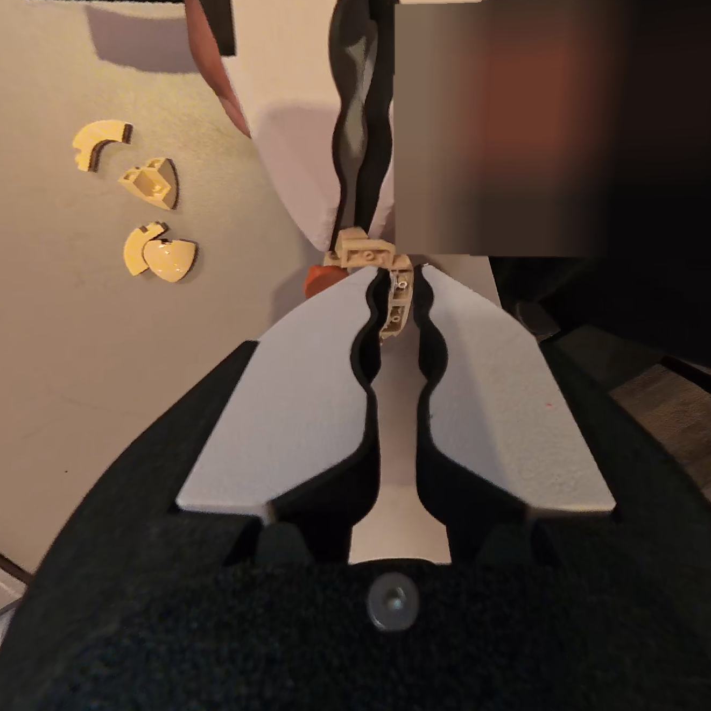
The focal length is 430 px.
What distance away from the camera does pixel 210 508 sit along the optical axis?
6.8 centimetres

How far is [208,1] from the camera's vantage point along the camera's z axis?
0.08 meters

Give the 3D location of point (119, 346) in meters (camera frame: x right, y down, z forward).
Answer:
(-0.113, -0.008, 0.228)

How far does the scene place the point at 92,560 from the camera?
0.209ft

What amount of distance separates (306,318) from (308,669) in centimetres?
6.8

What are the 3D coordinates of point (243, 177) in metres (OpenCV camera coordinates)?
(-0.051, -0.086, 0.203)

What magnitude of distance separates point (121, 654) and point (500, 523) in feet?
0.16

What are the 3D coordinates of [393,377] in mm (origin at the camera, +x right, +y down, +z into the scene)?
(26, 10, 267)

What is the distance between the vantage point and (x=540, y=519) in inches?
2.47

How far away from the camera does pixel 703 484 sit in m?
1.79

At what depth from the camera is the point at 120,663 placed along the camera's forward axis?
5.1cm

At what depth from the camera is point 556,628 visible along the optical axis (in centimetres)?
4.9

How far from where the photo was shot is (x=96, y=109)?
182 mm

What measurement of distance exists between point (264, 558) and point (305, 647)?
14mm

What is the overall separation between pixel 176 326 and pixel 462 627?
21.0 centimetres

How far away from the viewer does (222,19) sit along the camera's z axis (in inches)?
3.38
